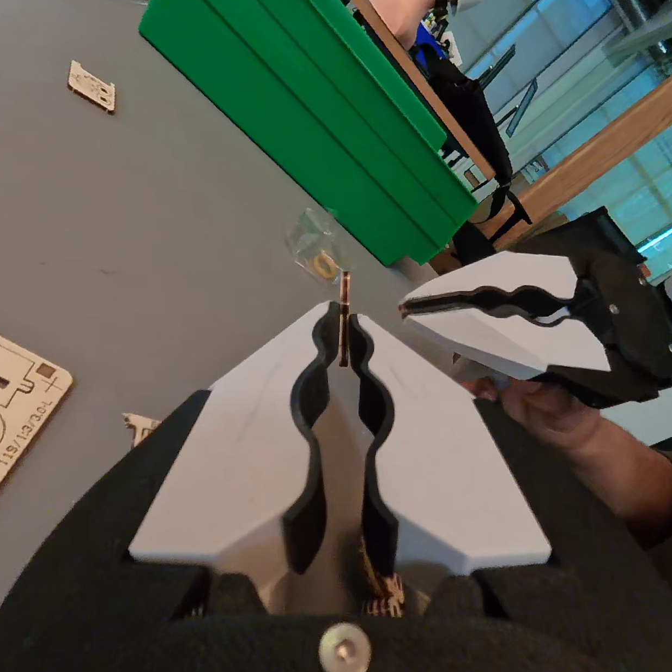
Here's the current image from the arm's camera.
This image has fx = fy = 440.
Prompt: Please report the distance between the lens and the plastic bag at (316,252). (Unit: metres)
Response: 0.320

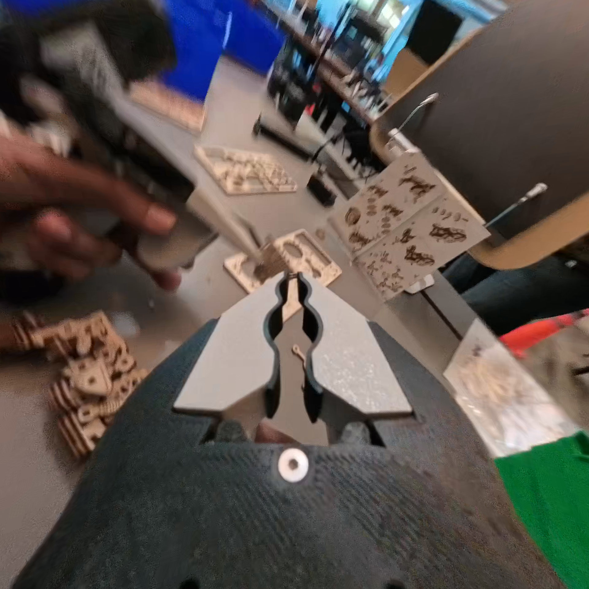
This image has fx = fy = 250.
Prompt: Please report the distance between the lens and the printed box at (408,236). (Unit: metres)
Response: 0.378

